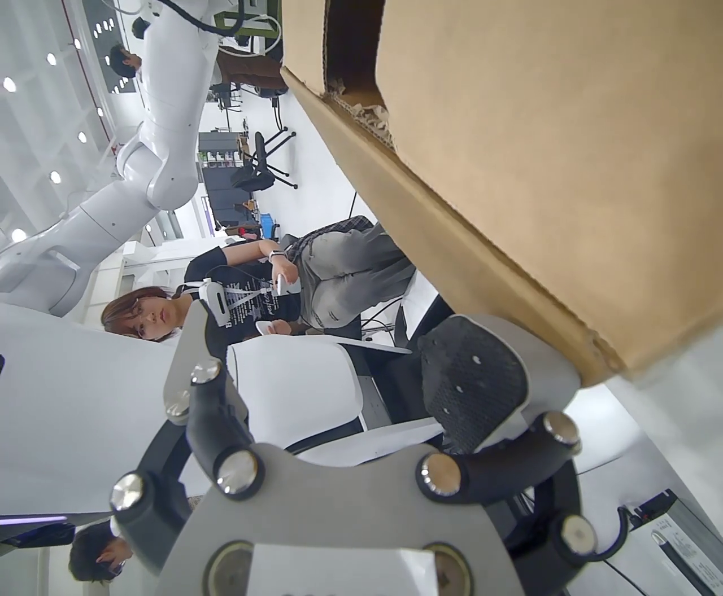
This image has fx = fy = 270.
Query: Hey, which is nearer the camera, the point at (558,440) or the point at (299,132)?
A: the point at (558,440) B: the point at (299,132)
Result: A
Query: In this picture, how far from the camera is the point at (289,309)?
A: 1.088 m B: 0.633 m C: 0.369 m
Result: A
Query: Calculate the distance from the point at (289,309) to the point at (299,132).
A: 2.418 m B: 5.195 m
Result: A
